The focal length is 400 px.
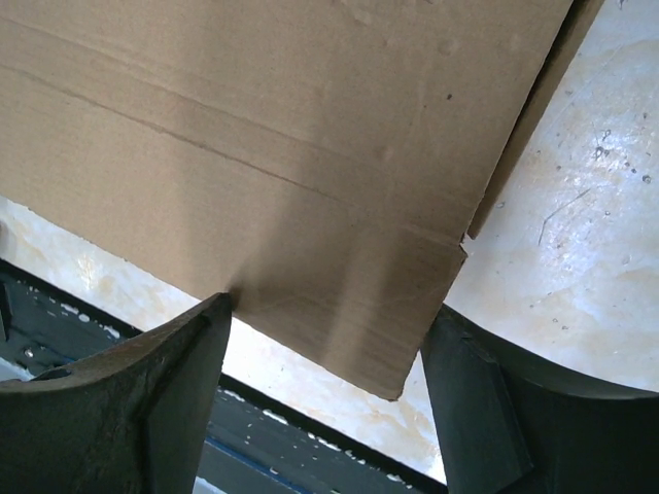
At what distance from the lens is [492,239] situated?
19.3 cm

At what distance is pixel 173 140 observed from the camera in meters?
0.134

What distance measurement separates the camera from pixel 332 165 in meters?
0.116

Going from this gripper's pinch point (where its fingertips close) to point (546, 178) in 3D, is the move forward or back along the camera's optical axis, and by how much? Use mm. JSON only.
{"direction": "forward", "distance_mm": 25}

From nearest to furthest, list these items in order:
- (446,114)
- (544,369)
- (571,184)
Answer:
(544,369)
(446,114)
(571,184)

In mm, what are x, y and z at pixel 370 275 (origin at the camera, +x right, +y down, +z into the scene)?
(12, 8, 122)

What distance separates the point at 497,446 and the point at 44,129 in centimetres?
18.0

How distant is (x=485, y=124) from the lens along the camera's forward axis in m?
0.097

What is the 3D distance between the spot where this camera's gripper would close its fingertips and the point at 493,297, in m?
0.102

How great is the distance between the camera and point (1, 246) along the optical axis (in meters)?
0.357

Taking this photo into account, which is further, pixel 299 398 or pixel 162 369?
pixel 299 398

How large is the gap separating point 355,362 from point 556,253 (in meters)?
0.113

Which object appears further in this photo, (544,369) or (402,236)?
(402,236)

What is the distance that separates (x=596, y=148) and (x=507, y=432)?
13.9 cm

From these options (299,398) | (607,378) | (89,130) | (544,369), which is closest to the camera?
(544,369)

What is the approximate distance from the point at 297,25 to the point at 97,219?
0.108 metres

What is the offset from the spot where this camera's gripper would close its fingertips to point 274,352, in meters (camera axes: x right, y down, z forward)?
(-0.034, 0.050, 0.127)

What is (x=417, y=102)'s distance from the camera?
102 millimetres

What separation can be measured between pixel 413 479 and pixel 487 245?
0.178m

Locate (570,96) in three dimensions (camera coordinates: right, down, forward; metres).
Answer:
(0.097, -0.062, 0.159)

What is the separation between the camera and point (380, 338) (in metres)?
0.128

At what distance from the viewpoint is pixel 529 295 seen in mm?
196

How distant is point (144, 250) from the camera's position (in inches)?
6.06

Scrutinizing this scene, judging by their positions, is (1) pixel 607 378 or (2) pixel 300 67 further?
(1) pixel 607 378

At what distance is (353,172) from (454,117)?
0.030 metres

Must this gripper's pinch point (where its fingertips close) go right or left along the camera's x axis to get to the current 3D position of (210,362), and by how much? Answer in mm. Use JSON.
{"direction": "left", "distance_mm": 32}

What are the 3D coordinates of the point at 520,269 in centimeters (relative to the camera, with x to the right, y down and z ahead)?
(9.2, 0.9, 19.3)
